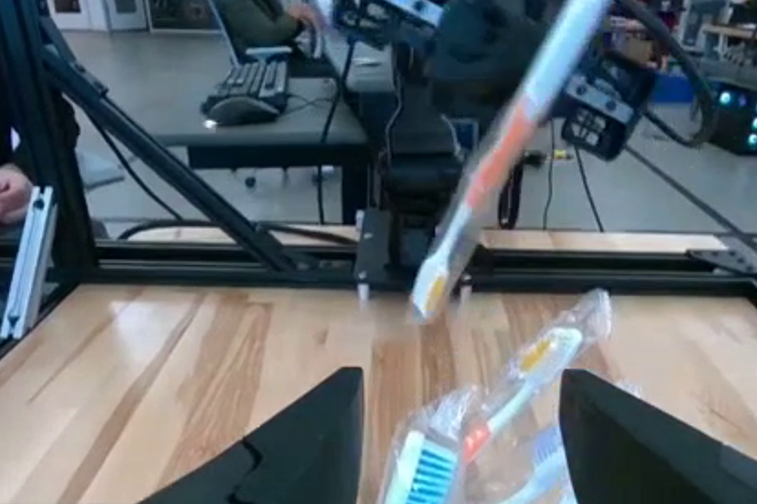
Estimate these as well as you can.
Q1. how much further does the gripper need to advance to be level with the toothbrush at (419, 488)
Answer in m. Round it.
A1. 0.04 metres

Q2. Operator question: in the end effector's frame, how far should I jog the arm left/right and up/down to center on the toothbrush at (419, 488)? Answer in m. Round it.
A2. left: 0.01 metres and down: 0.05 metres

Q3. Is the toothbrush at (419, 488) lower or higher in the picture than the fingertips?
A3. lower

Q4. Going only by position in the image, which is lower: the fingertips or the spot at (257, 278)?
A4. the fingertips

